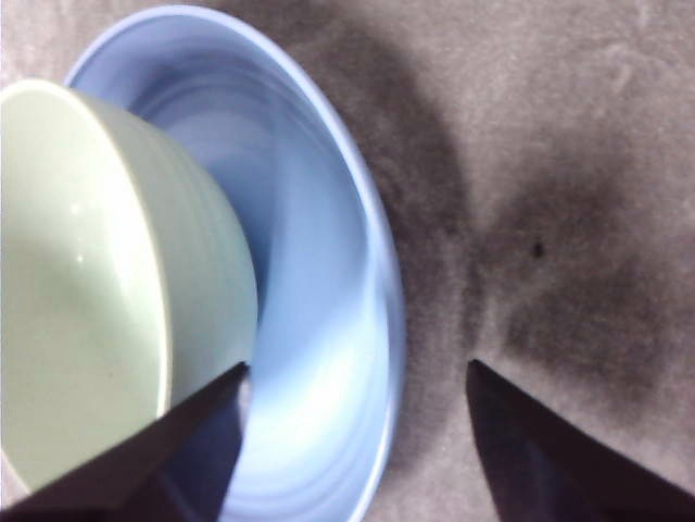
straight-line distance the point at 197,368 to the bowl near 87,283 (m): 0.108
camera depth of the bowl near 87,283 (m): 0.200
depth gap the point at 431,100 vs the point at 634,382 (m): 0.022
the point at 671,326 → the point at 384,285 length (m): 0.067
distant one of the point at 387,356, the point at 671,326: point at 387,356
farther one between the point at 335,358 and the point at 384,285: point at 335,358
